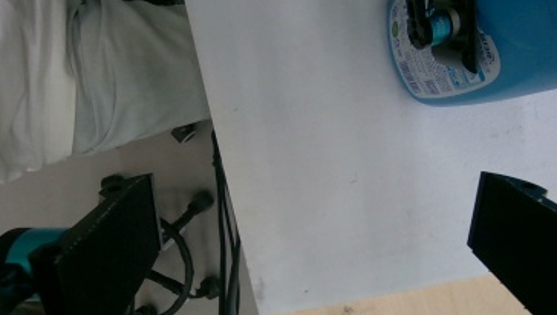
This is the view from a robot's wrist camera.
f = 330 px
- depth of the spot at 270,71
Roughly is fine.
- 25 centimetres
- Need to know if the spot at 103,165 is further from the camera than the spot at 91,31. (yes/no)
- yes
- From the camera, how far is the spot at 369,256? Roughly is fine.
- 27 centimetres
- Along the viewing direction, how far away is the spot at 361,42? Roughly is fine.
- 25 centimetres
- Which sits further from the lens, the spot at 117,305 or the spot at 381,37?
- the spot at 381,37
